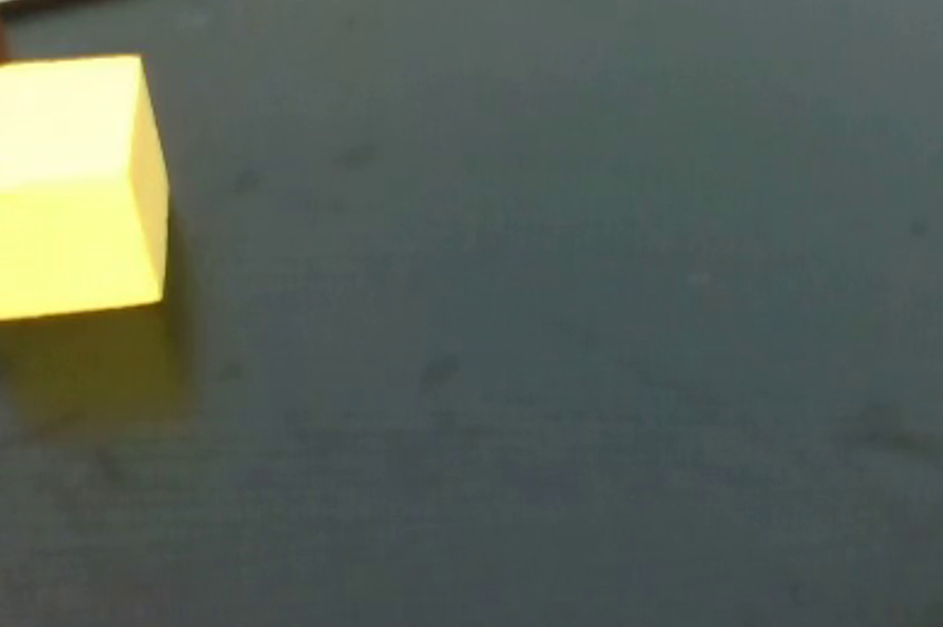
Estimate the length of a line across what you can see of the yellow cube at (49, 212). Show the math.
Physical size ≈ 5.0 cm
Opposite edges: (36, 61), (58, 313)
Size in the image = √((58 - 36)² + (313 - 61)²) = 253 px
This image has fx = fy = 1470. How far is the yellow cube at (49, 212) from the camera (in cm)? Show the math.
Distance = focal length · physical size / size in the image = 1470 · 5.0 / 253 = 29.1 cm
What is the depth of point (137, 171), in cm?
28.7
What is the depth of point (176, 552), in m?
0.257
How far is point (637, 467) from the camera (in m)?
0.273
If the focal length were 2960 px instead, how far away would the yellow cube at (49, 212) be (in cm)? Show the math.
Distance = focal length · physical size / size in the image = 2960 · 5.0 / 253 = 58.5 cm
